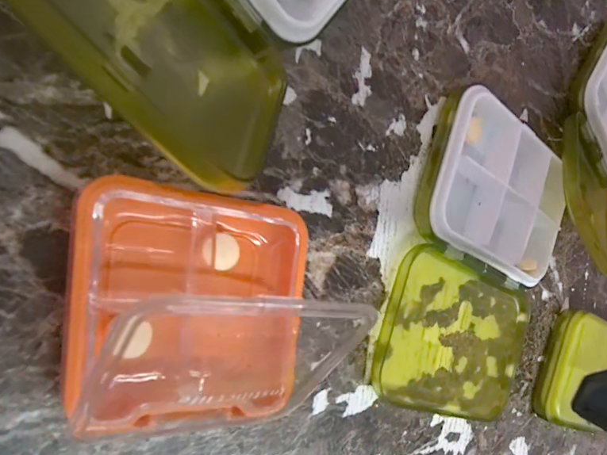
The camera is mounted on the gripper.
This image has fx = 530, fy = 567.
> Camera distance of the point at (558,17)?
about 282mm
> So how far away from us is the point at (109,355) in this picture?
about 165mm
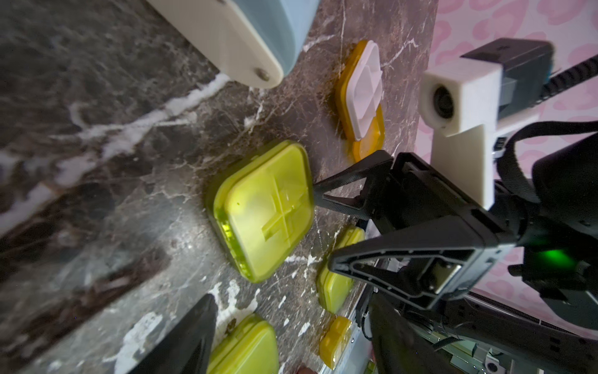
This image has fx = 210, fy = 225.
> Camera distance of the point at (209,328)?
about 85mm
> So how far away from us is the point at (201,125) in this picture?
about 101mm
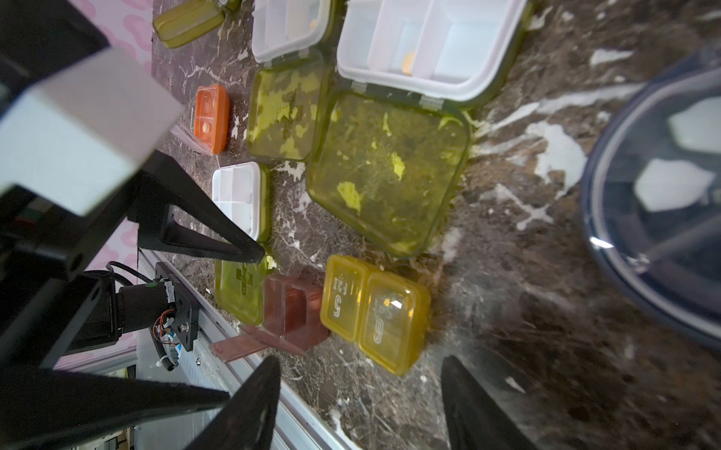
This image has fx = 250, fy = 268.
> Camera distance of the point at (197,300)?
about 353mm
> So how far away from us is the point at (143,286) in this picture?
about 378mm
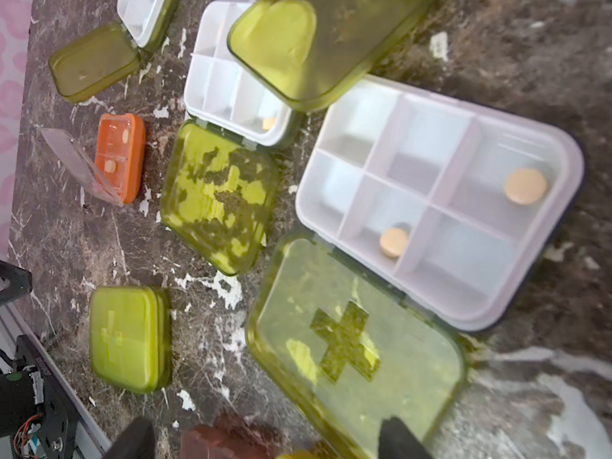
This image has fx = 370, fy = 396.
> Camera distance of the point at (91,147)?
about 365mm
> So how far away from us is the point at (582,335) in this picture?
about 129mm
